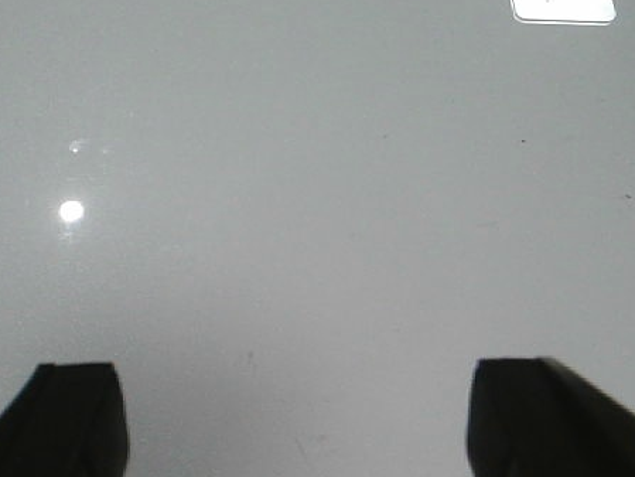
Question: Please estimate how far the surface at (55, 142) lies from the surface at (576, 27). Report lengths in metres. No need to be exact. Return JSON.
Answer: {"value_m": 0.41}

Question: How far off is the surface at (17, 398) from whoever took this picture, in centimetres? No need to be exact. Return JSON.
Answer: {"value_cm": 10}

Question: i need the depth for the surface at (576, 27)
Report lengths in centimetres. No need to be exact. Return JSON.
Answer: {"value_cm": 56}

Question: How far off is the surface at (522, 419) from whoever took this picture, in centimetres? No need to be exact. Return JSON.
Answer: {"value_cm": 10}

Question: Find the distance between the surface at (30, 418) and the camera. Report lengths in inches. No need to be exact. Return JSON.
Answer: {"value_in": 4}

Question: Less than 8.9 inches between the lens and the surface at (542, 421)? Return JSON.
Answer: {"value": true}

